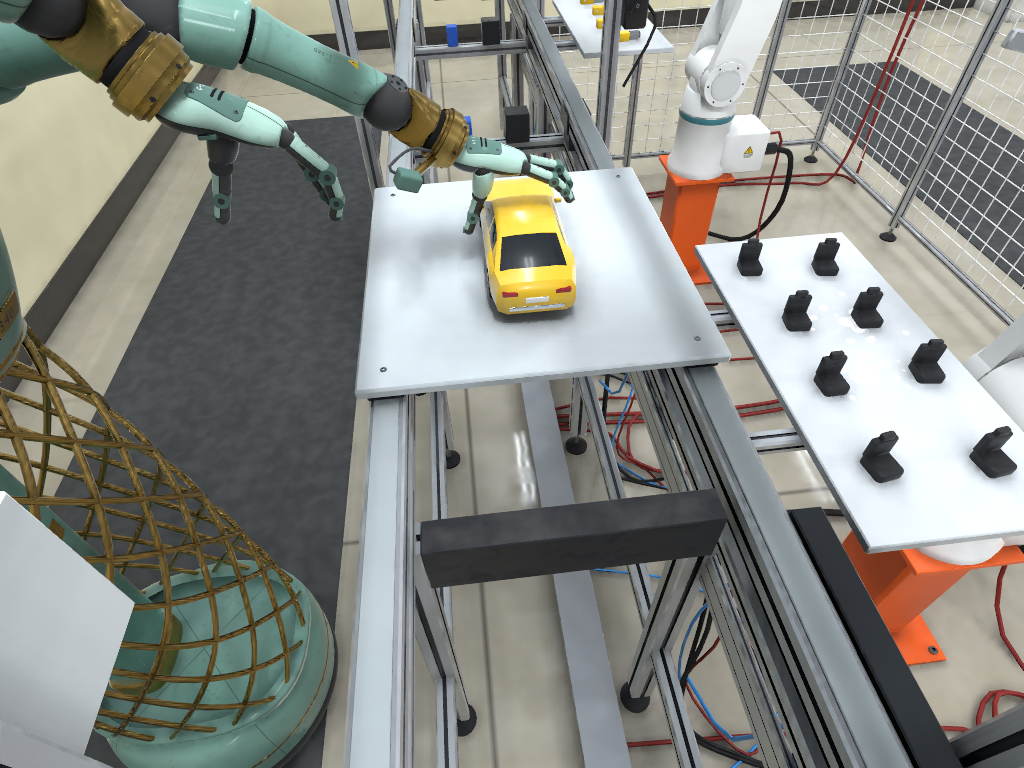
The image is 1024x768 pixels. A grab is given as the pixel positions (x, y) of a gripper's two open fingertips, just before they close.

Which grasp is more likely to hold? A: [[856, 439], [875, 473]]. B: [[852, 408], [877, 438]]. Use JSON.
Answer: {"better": "A", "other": "misses"}

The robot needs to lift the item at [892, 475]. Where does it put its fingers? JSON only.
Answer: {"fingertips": [[857, 463], [897, 452]]}

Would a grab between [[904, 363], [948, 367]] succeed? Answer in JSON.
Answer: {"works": true}

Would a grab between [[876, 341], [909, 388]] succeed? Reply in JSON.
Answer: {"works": false, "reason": "misses"}

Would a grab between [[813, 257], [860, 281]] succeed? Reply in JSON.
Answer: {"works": false, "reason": "slips"}

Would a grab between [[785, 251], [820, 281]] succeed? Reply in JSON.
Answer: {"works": false, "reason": "misses"}

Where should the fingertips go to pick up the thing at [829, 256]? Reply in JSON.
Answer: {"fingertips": [[802, 249], [847, 273]]}

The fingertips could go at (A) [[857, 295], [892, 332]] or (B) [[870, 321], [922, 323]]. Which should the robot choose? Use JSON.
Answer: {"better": "A", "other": "slips"}

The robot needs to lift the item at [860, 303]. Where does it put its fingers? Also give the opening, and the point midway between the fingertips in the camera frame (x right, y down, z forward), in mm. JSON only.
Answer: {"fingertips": [[843, 311], [887, 310]], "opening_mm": 55, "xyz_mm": [432, -89, 723]}

